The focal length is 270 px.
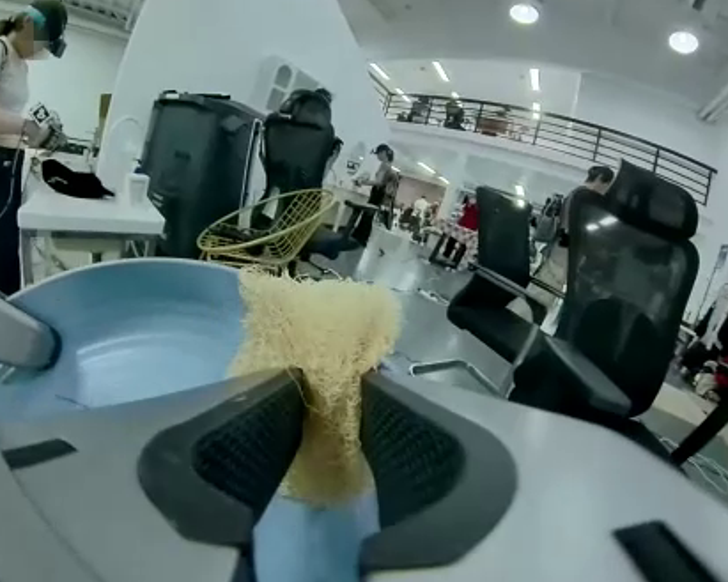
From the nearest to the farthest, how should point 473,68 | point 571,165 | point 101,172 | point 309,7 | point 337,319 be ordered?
1. point 337,319
2. point 101,172
3. point 309,7
4. point 571,165
5. point 473,68

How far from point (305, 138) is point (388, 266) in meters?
2.183

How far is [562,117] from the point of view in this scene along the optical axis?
12.034 ft

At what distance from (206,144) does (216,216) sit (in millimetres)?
398

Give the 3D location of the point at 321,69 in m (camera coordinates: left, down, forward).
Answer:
(0.463, -2.614, 2.484)

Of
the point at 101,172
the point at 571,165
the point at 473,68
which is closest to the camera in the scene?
the point at 101,172

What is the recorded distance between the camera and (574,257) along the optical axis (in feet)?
1.985

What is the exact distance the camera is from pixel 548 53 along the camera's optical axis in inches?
133.61

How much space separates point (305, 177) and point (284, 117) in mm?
301

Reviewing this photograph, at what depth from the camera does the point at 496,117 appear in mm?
4392

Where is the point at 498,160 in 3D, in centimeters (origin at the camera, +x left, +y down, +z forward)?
(-262.5, -238.7, 445.9)

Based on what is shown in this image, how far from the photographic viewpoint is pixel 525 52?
364.1 centimetres

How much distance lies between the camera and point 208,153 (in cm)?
107.9

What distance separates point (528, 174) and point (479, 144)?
111.4 centimetres

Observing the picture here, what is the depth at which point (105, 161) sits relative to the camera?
950 mm

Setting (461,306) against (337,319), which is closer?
(337,319)

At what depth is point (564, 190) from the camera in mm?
4005

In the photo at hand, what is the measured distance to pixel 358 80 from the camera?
120.68 inches

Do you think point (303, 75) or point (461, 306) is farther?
point (303, 75)

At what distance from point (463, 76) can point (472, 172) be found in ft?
7.805

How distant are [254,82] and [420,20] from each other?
5.141 meters

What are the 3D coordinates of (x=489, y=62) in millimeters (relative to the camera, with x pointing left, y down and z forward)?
(-2887, -4751, 4258)

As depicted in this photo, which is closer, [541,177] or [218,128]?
[218,128]
